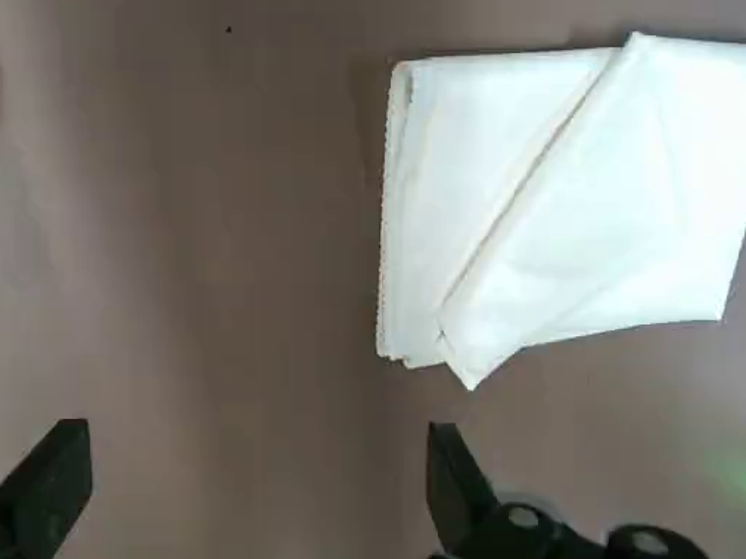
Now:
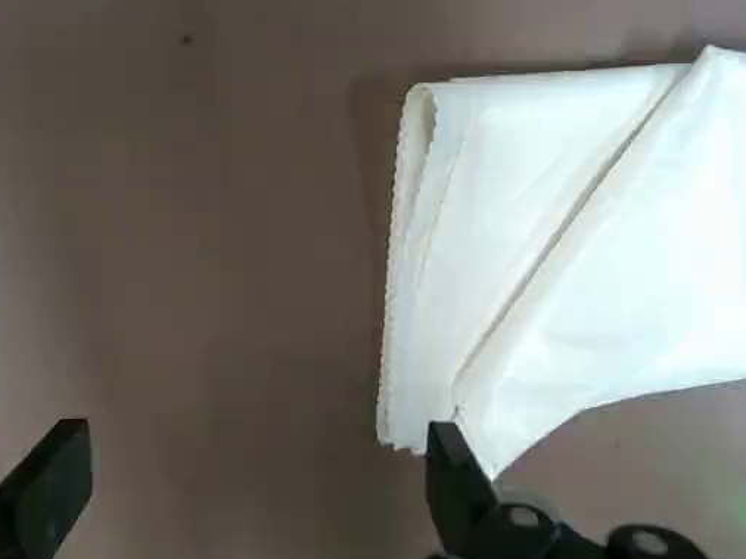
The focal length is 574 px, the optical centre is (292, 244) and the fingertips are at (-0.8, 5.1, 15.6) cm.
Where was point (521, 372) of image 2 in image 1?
[492, 296]
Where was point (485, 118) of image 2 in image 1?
[454, 90]
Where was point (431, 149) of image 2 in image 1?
[409, 114]
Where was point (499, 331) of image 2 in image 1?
[474, 266]
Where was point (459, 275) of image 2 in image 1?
[439, 216]
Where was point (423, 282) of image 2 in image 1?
[411, 220]
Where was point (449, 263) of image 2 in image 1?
[431, 206]
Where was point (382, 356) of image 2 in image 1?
[380, 283]
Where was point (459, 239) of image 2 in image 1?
[437, 187]
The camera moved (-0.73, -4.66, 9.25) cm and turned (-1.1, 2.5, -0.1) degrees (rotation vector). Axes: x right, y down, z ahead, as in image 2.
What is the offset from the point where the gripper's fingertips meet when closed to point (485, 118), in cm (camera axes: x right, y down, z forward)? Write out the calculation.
In image 1: (454, 90)
Lens distortion: small
Without the rotation = (454, 90) rotated by (1.1, -2.5, 0.1) degrees = (428, 80)
Disparity in x = 428 − 485 = -57 px
Pixels from centre = 428 − 292 = 136 px
Depth = (focal length × move right − pixels from centre × move ahead) ÷ disparity = (574 × (-0.73) − 136 × 9.25) ÷ (-57) = (-419.02 − 1258) ÷ (-57) = -1677.02 ÷ (-57) = 29.4 cm
Right of the camera = (x − centre x) × depth ÷ focal length = (485 − 292) × 29.4 ÷ 574 = 9.9 cm
Down from the camera = (y − centre y) × depth ÷ focal length = (118 − 244) × 29.4 ÷ 574 = -6.5 cm
Offset = (right, down, depth) − fingertips = (9.9, -6.5, 29.4) − (-0.8, 5.1, 15.6) = (10.7, -11.6, 13.8) cm
Would the fingertips close on that exact spot? no
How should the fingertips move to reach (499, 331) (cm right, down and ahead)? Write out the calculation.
In image 1: (474, 266)
Lens distortion: small
Without the rotation = (474, 266) rotated by (1.1, -2.5, 0.1) degrees = (447, 255)
Disparity in y = 255 − 331 = -76 px
Pixels from centre = 255 − 244 = 11 px
Depth = (focal length × move down − pixels from centre × move ahead) ÷ disparity = (574 × (-4.66) − 11 × 9.25) ÷ (-76) = (-2674.84 − 101.75) ÷ (-76) = -2776.59 ÷ (-76) = 36.5 cm
Right of the camera = (x − centre x) × depth ÷ focal length = (499 − 292) × 36.5 ÷ 574 = 13.2 cm
Down from the camera = (y − centre y) × depth ÷ focal length = (331 − 244) × 36.5 ÷ 574 = 5.5 cm
Offset = (right, down, depth) − fingertips = (13.2, 5.5, 36.5) − (-0.8, 5.1, 15.6) = (14.0, 0.4, 20.9) cm
Would the fingertips close on that exact spot? no
